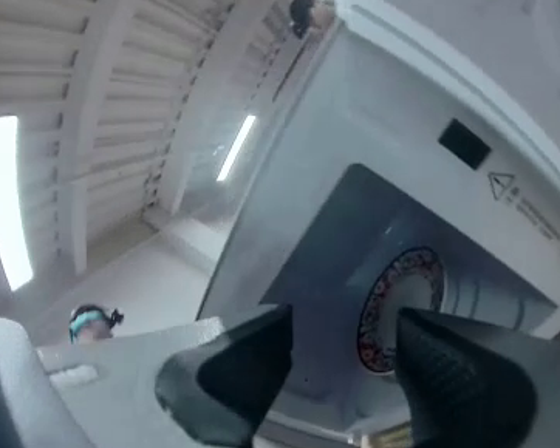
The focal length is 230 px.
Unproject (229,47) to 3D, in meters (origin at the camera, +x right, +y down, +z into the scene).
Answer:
(-0.686, -2.010, 2.347)

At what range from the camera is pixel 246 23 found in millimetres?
2183

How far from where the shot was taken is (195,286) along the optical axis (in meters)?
3.145

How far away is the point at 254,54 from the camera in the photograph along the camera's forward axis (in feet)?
10.591

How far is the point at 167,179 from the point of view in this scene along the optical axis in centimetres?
331.6

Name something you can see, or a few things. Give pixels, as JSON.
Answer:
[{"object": "turntable plate", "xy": [382, 311]}]

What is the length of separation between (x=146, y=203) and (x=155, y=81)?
5.859 feet

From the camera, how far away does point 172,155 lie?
3129 mm

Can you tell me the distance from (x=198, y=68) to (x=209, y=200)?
2.453 m

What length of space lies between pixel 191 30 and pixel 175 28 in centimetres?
21.9

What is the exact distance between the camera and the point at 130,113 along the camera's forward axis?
84.39 inches

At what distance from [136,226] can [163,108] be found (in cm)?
173.3

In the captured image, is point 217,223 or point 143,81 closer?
point 143,81

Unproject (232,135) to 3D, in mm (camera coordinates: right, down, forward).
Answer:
(-972, -1713, 4495)

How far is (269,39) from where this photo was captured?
10.549 ft

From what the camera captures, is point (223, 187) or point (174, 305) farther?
point (223, 187)

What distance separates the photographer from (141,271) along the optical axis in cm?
289.4

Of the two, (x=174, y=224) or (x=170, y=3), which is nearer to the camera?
(x=170, y=3)
